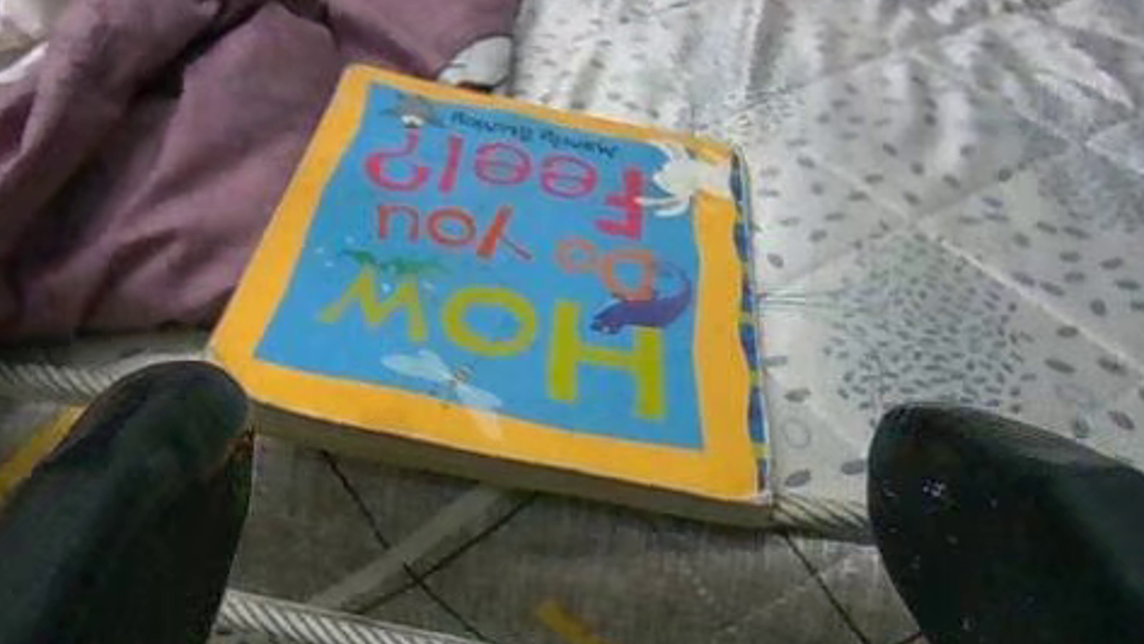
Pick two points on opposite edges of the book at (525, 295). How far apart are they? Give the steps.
Real size ≈ 16.4 cm
Opposite edges: (262, 240), (755, 344)
Size in the image = √((755 - 262)² + (344 - 240)²) = 504 px
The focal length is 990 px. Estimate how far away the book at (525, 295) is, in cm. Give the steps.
Depth = focal length · real size / size in the image = 990 · 16.4 / 504 = 32.2 cm
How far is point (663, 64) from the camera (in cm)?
46.5
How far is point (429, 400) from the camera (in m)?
0.285
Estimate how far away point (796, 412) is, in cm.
31.2
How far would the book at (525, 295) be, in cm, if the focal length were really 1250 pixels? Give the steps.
Depth = focal length · real size / size in the image = 1250 · 16.4 / 504 = 40.7 cm
